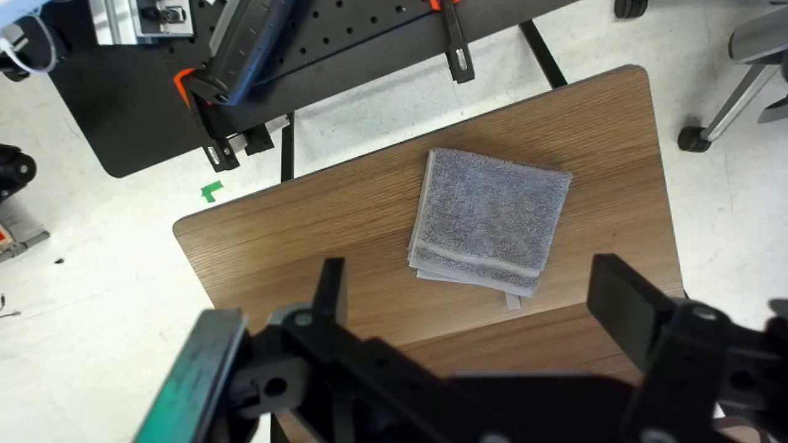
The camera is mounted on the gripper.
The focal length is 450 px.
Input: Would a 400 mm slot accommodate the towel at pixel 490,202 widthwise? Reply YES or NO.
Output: YES
